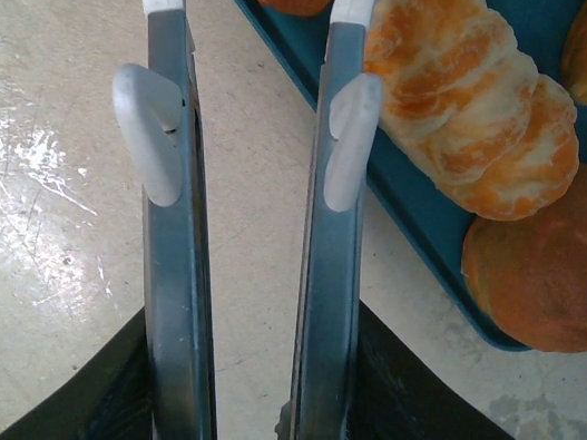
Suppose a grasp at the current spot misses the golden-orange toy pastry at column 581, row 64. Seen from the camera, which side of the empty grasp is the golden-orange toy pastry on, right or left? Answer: right
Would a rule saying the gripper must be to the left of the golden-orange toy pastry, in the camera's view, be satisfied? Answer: yes
